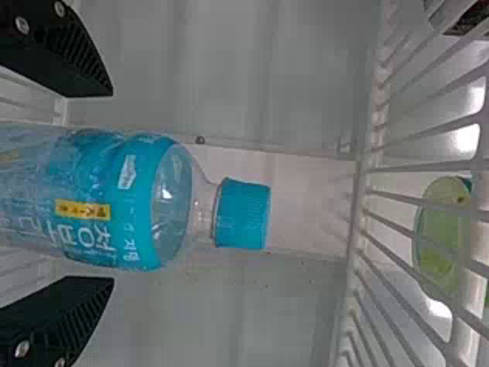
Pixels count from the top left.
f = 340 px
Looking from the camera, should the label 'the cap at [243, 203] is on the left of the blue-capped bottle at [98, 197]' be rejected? Yes.
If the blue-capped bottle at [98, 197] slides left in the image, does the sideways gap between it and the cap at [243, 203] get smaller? No.
